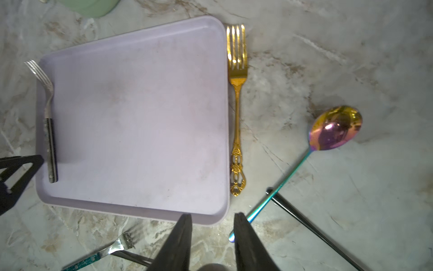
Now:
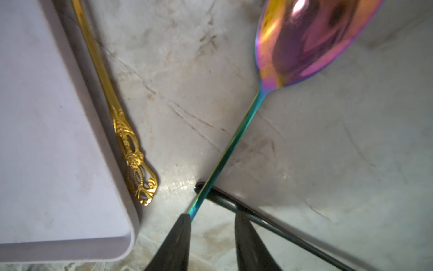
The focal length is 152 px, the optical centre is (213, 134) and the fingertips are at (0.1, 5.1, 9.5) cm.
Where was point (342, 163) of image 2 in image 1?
[348, 194]
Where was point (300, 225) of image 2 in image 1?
[325, 229]
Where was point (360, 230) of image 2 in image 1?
[361, 239]
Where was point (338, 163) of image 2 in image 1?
[346, 193]
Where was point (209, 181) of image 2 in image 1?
[275, 189]
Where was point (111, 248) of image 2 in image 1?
[203, 220]
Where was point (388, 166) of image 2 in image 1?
[373, 200]
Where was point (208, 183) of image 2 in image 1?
[275, 190]
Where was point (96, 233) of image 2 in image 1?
[194, 209]
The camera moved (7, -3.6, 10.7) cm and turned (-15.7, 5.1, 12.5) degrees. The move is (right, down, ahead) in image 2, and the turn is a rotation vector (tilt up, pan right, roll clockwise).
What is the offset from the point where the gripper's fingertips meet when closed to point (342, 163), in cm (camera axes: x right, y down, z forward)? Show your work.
Match in image 1: (348, 194)
Lens distortion: small, but non-square pixels can throw off triangulation
Depth by eye: about 8.7 cm
Right of the camera = (x - centre x) * depth / focal length = (342 - 213) * 8.7 / 152 = 7.4 cm
Down from the camera = (y - centre y) * depth / focal length = (163 - 134) * 8.7 / 152 = 1.7 cm
Offset = (right, down, depth) - fingertips = (7.4, 1.7, 8.7) - (0.1, 5.1, 9.5) = (7.3, -3.4, -0.8) cm
Would the fingertips close on that exact spot? no
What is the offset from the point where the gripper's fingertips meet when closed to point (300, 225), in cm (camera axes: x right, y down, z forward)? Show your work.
Match in image 1: (325, 229)
Lens distortion: small
With the camera's turn undone = (325, 229) rotated by (15.7, -5.1, -12.5) degrees = (307, 155)
Disparity in y = 155 - 225 = -70 px
Pixels from centre = 155 - 134 = 21 px
Depth = (focal length * move down - pixels from centre * move ahead) / disparity = (152 * (-3.6) - 21 * 10.7) / (-70) = (-547.2 - 224.7) / (-70) = -771.9 / (-70) = 11.0 cm
Right of the camera: about 6.3 cm
Down from the camera: about 6.2 cm
Offset = (right, down, depth) - fingertips = (6.3, 6.2, 11.0) - (0.1, 5.1, 9.5) = (6.2, 1.1, 1.5) cm
Would the fingertips close on that exact spot? no
